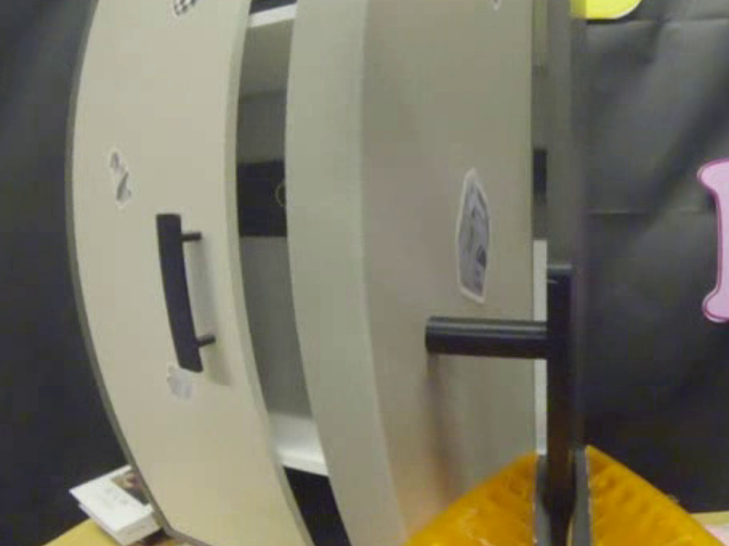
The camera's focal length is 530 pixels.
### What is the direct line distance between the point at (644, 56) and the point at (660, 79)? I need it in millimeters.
Around 48 millimeters

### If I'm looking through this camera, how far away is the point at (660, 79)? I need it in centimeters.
Around 64.1 centimeters

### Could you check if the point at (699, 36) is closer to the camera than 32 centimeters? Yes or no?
No

